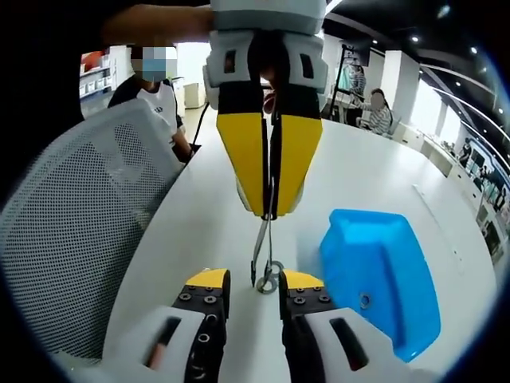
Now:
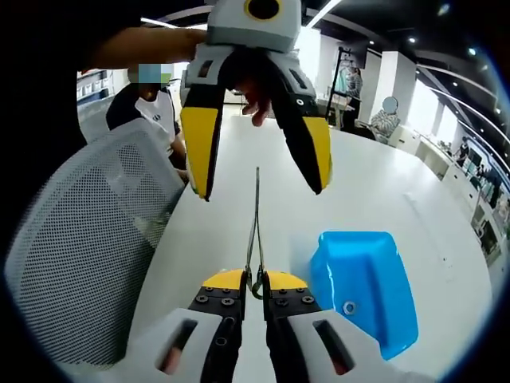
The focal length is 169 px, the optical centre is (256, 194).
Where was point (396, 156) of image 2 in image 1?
[402, 151]
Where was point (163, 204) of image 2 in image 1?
[158, 186]
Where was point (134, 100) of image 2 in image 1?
[136, 92]
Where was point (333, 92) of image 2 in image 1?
[337, 89]
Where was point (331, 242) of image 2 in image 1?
[343, 221]
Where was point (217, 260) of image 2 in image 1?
[211, 244]
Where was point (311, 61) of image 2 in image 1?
hidden
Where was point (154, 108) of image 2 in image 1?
[157, 99]
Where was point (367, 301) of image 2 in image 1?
[384, 293]
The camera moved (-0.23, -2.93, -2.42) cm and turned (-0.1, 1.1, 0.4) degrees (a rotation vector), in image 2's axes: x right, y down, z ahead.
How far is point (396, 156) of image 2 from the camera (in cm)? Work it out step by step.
Match in image 1: (402, 151)
Lens distortion: too large to triangulate
Estimated depth ≈ 58.6 cm
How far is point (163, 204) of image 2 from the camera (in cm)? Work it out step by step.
Match in image 1: (158, 186)
Lens distortion: too large to triangulate
Estimated depth ≈ 26.1 cm
